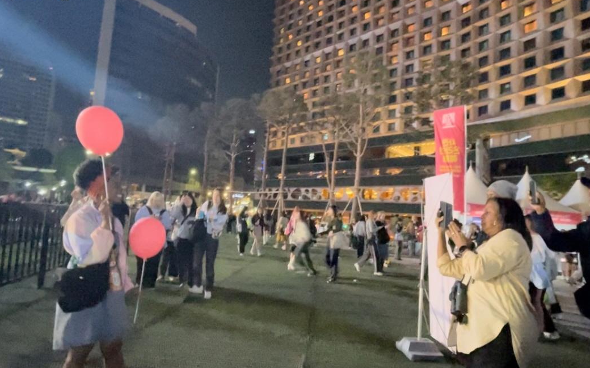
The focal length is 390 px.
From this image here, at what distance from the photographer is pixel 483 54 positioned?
152 ft

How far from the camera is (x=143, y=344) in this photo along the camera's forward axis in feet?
14.3

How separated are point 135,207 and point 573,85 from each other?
40.6 meters

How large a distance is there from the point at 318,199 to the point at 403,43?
2537 centimetres

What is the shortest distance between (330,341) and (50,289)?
4543 millimetres

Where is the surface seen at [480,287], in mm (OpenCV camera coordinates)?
(1161, 647, 2434)

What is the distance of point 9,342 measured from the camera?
13.6 ft

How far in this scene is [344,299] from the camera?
7.37 metres

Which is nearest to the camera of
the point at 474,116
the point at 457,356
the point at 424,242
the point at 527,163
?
the point at 457,356

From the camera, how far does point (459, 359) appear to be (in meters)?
2.57

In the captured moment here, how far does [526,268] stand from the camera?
2358 millimetres

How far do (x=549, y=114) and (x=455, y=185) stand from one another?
39177 millimetres

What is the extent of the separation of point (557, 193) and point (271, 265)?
70.8 feet

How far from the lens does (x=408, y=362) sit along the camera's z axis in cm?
434

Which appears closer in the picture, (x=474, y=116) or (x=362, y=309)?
(x=362, y=309)

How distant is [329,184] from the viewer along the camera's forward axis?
33.7m

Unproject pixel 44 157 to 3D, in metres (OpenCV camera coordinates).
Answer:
(-16.52, -1.77, 26.31)

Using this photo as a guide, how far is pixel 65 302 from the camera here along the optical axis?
7.94 feet

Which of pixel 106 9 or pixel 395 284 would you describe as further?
pixel 106 9

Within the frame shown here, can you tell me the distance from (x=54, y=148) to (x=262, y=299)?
56.1m

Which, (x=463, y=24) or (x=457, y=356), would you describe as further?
(x=463, y=24)

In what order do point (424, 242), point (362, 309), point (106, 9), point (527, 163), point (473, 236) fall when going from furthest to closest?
point (106, 9), point (527, 163), point (473, 236), point (362, 309), point (424, 242)

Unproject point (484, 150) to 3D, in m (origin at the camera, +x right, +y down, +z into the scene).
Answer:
(6.63, -1.16, 13.68)
